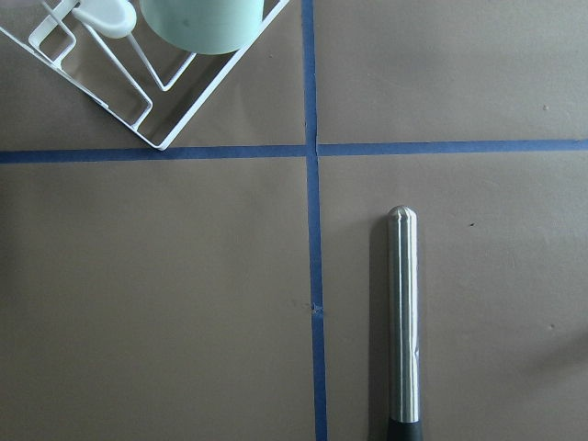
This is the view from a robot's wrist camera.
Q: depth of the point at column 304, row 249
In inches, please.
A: around 14.0 in
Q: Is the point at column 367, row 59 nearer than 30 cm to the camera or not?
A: no
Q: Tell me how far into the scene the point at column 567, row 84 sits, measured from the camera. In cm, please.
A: around 37.1 cm
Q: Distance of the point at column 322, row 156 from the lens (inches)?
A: around 14.0 in
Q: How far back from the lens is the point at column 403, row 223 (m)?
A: around 0.344 m
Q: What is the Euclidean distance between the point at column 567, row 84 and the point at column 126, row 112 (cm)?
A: around 37.5 cm
